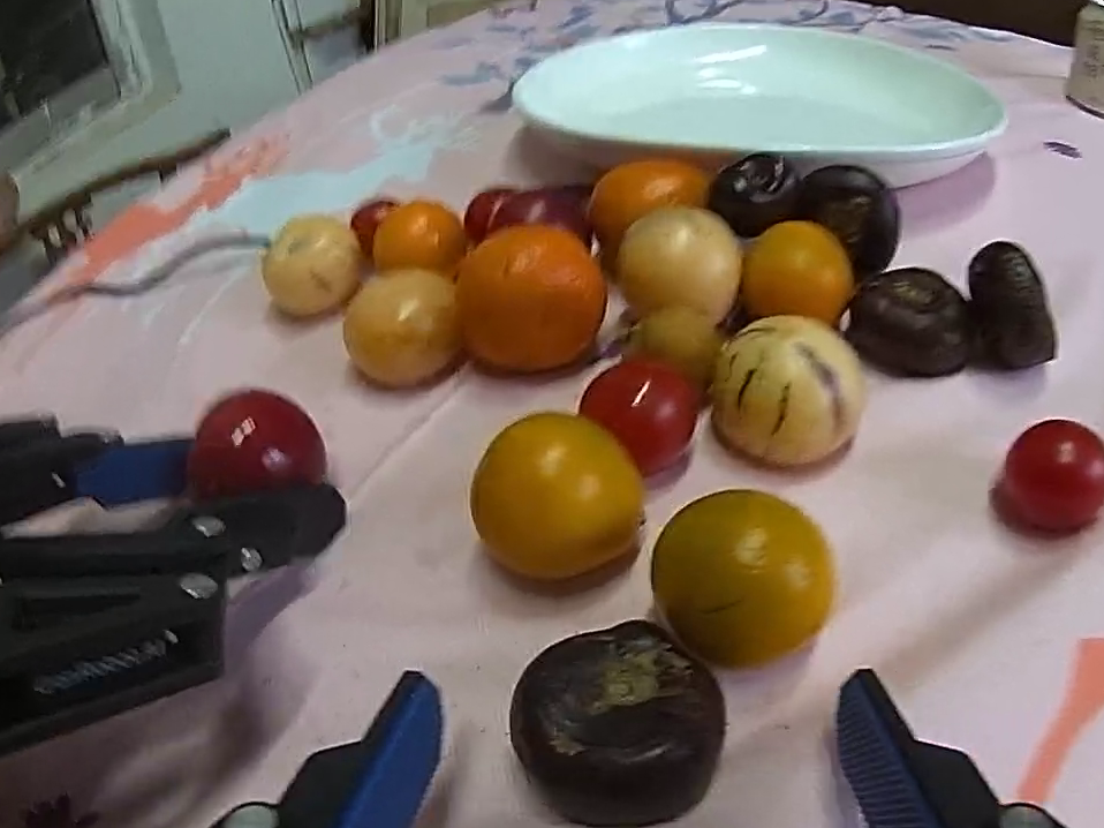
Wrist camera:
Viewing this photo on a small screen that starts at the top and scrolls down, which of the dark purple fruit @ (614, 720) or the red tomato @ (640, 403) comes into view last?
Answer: The dark purple fruit.
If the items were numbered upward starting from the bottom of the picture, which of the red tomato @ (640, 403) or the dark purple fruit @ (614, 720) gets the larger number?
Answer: The red tomato.
